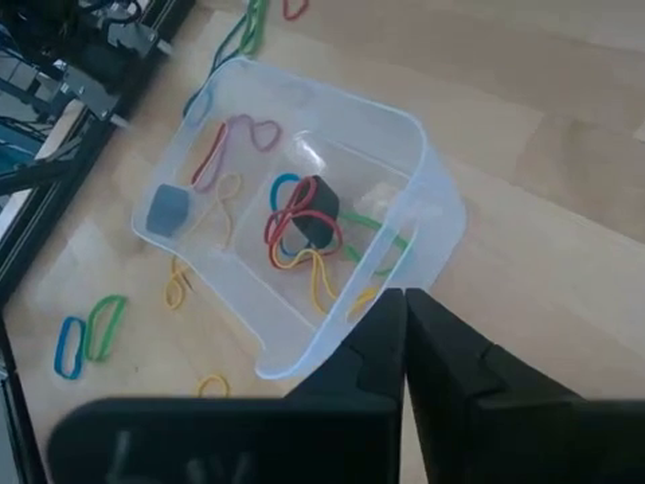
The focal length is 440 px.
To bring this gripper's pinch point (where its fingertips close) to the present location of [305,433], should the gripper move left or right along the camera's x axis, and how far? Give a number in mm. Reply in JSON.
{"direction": "left", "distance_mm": 22}

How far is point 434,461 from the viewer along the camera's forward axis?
3.21 inches

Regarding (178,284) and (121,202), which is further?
(121,202)

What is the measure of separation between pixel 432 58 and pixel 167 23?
387mm

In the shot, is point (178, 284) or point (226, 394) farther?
point (178, 284)

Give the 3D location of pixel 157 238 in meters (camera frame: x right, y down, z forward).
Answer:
(-0.155, -0.003, 0.429)

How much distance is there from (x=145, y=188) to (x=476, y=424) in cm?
46.8

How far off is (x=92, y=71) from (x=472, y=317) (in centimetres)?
51.2

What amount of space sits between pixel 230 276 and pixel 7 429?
325 mm

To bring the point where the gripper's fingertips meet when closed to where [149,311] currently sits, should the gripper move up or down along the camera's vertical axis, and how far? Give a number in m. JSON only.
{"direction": "down", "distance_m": 0.043}

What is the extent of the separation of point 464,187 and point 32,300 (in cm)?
52.7

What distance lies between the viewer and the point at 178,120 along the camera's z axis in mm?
479

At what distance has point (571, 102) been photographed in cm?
22.9

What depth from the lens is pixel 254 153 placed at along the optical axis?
38.2 centimetres

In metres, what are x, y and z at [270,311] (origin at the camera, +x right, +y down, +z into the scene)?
(-0.036, 0.049, 0.315)

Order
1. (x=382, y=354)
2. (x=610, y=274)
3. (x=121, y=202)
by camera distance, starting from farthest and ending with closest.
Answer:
1. (x=121, y=202)
2. (x=610, y=274)
3. (x=382, y=354)

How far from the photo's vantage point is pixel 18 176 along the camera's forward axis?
0.538 meters

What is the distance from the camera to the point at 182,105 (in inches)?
19.02

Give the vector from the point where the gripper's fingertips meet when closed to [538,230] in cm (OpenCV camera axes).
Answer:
(9.3, -2.4, 11.2)

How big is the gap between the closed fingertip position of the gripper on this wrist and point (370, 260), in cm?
7.9

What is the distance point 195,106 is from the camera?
1.526 ft

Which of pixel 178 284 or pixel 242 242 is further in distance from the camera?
pixel 178 284

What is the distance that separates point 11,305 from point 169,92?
0.335 meters

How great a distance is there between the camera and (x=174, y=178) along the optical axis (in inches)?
17.58

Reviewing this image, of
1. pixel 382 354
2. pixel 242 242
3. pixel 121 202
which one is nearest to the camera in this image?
pixel 382 354

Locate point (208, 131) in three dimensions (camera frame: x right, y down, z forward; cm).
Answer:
(-10.9, -10.8, 43.6)

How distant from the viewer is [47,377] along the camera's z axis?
47.1cm
